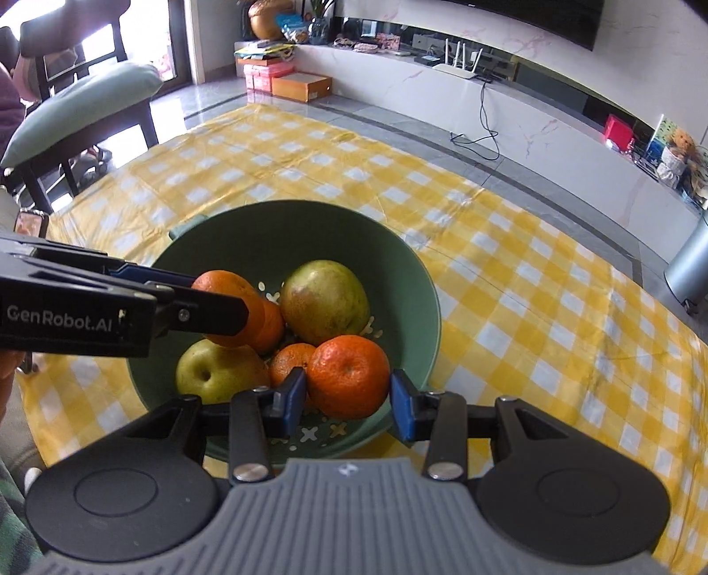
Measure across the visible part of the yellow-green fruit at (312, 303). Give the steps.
Actual size ≈ 6.2 cm
Opposite edges: (282, 312), (364, 289)
Apparent size = √((364 − 282)² + (312 − 289)²) = 85 px
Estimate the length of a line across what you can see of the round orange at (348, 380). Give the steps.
Actual size ≈ 3.8 cm
Opposite edges: (348, 335), (348, 419)
Apparent size = 419 − 335 = 84 px
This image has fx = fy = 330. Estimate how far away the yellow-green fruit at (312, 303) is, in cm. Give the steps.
Depth = focal length × actual size / apparent size = 330 × 6.2 / 85 = 24.1 cm
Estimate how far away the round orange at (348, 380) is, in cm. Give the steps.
Depth = focal length × actual size / apparent size = 330 × 3.8 / 84 = 14.9 cm
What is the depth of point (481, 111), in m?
1.30
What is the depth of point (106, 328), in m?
0.07
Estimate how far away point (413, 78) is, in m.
1.39
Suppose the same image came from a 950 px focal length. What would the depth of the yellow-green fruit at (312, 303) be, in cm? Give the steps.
Depth = focal length × actual size / apparent size = 950 × 6.2 / 85 = 69.3 cm
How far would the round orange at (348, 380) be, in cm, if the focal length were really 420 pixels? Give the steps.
Depth = focal length × actual size / apparent size = 420 × 3.8 / 84 = 19.0 cm
